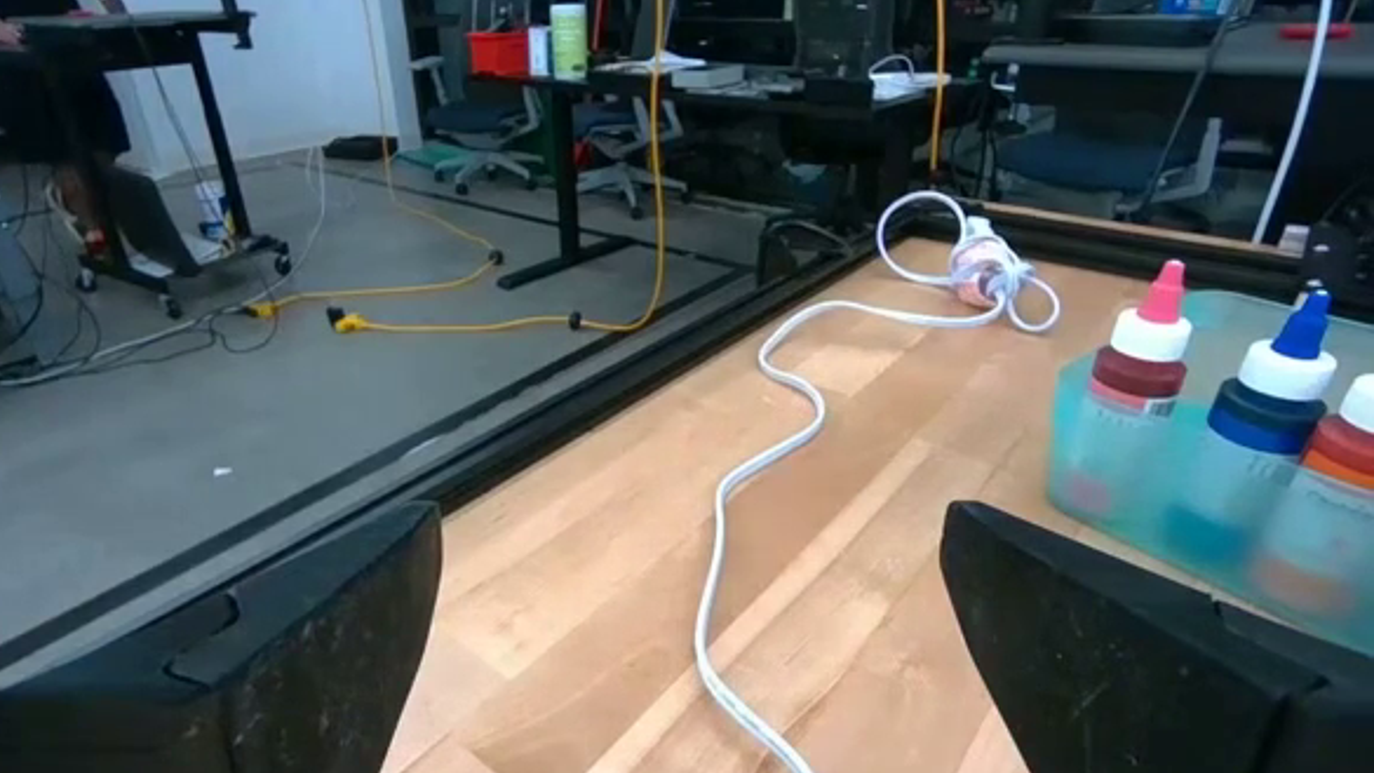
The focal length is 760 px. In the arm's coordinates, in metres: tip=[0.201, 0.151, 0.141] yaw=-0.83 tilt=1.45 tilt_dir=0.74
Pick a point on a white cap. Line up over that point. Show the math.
White cap: pixel (1288, 377)
Going straight down, the gripper lands: below the picture
Offset right in the picture ≈ 0.243 m
Offset up in the picture ≈ 0.174 m
Picture right, in the arm's axes = (cos(yaw), sin(yaw)) = (cos(-0.83), sin(-0.83)) = (0.675, -0.738)
Picture up, in the arm's axes = (-sin(yaw), cos(yaw)) = (0.738, 0.675)
Move = offset right × picture right + offset up × picture up = 0.243 × (0.675, -0.738) + 0.174 × (0.738, 0.675) = (0.292, -0.062) m
Goal = tip + move = (0.201, 0.151) + (0.292, -0.062) = (0.493, 0.089) m
Distance to move = √(0.292² + (-0.062)²) = 0.299 m
Lined up already (within 0.02 m)? 0.299 ≥ 0.02, so no
